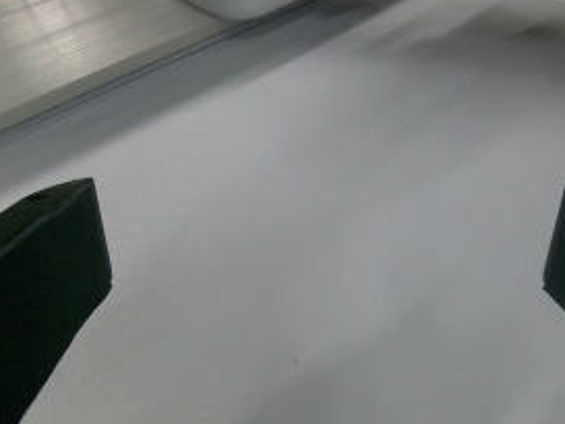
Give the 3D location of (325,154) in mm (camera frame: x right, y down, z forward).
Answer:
(22, -29, 221)

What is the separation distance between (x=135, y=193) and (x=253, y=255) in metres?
0.069

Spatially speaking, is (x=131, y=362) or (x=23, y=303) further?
(x=131, y=362)

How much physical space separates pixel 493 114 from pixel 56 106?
0.785 ft

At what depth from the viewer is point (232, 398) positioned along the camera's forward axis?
149 millimetres

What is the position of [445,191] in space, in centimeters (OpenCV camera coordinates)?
(7.4, -0.9, 20.0)

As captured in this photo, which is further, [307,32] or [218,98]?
[307,32]

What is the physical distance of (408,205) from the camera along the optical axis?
196 millimetres

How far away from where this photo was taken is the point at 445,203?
0.640 ft

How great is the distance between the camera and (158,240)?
0.637 feet

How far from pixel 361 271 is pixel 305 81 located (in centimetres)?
13.4

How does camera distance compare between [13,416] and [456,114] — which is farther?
[456,114]

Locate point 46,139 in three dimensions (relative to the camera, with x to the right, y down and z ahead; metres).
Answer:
(-0.128, -0.039, 0.247)

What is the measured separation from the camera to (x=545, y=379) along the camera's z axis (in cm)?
14.4

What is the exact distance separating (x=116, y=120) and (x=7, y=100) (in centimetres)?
5.9

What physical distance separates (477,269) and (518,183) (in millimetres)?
54

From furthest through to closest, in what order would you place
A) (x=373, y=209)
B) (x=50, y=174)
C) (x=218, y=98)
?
(x=218, y=98) > (x=50, y=174) > (x=373, y=209)

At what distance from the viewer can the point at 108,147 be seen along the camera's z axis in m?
0.237

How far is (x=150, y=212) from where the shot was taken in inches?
8.08

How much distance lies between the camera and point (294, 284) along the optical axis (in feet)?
0.574

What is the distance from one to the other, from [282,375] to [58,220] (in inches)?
3.91

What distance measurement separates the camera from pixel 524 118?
0.227 meters

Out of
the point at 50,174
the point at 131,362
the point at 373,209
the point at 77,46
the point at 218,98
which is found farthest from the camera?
the point at 77,46
